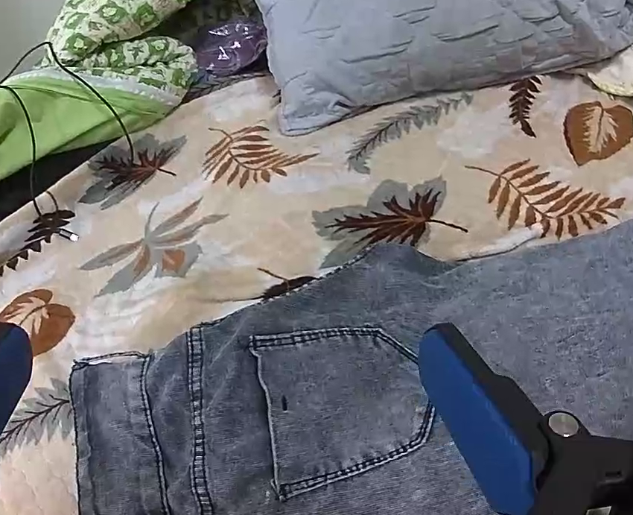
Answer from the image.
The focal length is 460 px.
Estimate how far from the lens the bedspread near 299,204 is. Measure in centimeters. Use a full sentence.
The z-distance from the camera to the bedspread near 299,204 is 50.9 centimeters.
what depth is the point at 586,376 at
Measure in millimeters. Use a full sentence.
The point at 586,376 has a depth from the camera of 292 millimeters.
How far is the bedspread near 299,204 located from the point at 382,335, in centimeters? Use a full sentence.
In the real scene, the bedspread near 299,204 and the point at 382,335 are separated by 21.7 centimeters, point to point.
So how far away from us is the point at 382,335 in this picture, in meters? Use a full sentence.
The point at 382,335 lies at roughly 0.340 meters from the camera.
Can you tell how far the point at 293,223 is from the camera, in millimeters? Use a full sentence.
In this image, the depth of the point at 293,223 is roughly 486 millimeters.
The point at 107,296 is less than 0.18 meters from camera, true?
no
